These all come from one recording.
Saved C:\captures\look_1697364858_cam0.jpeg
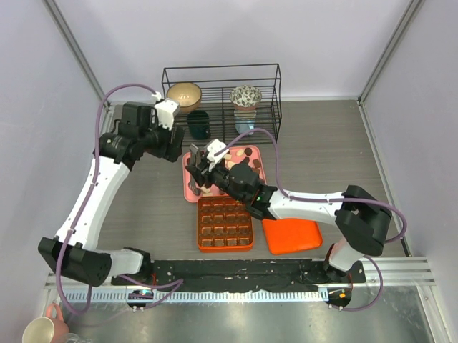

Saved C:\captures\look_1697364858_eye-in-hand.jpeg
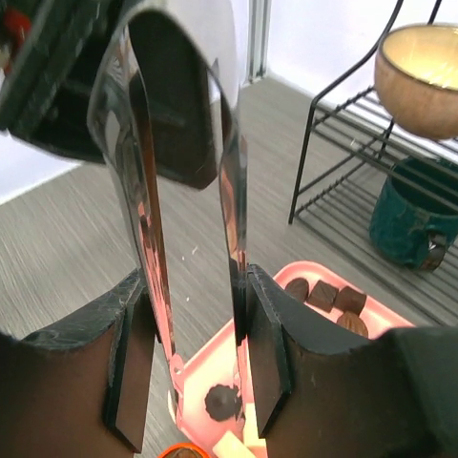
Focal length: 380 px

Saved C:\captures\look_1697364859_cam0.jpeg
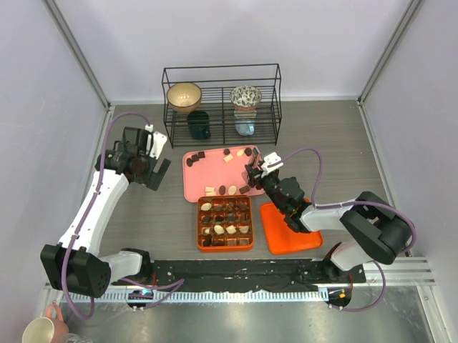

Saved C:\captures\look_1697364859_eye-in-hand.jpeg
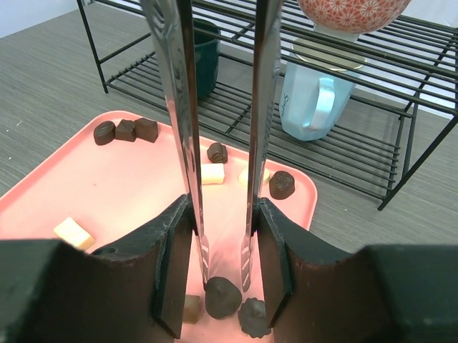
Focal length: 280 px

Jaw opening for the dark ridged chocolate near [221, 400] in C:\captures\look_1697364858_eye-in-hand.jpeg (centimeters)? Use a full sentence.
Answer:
A gripper closing on the dark ridged chocolate near [221, 400] in C:\captures\look_1697364858_eye-in-hand.jpeg needs an opening of about 3.1 cm.
